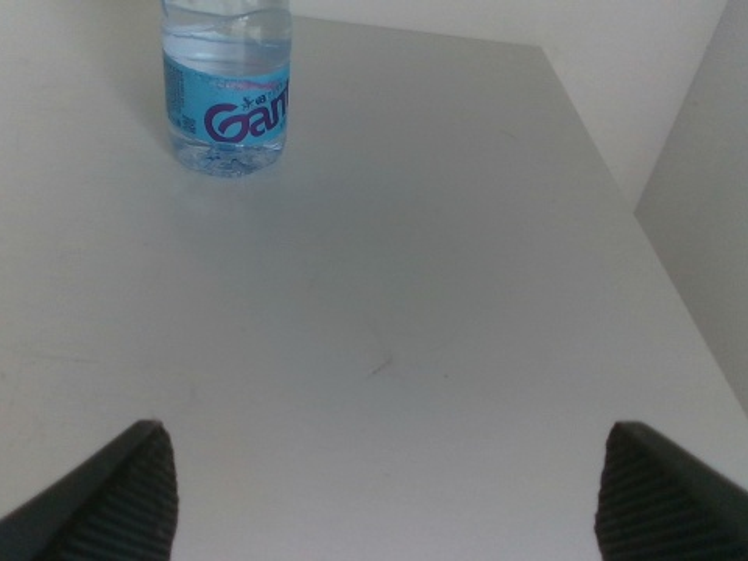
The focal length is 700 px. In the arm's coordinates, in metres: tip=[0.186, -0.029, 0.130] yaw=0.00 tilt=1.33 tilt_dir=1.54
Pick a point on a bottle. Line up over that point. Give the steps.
Bottle: at (225, 36)
Where the gripper would land: below the image
Gap right in the image ≈ -0.069 m
Gap up in the image ≈ 0.271 m
Image right, in the arm's axes = (cos(yaw), sin(yaw)) = (cos(0.00), sin(0.00)) = (1.000, 0.000)
Image up, in the arm's axes = (-sin(yaw), cos(yaw)) = (0.000, 1.000)
Move = gap right · image right + gap up · image up = -0.069 · (1.000, 0.000) + 0.271 · (0.000, 1.000) = (-0.069, 0.271) m
New position = tip + move = (0.186, -0.029) + (-0.069, 0.271) = (0.117, 0.242) m
Distance to move = √((-0.069)² + 0.271²) = 0.280 m
Lined up to begin with (within 0.02 m)? 0.280 ≥ 0.02, so no
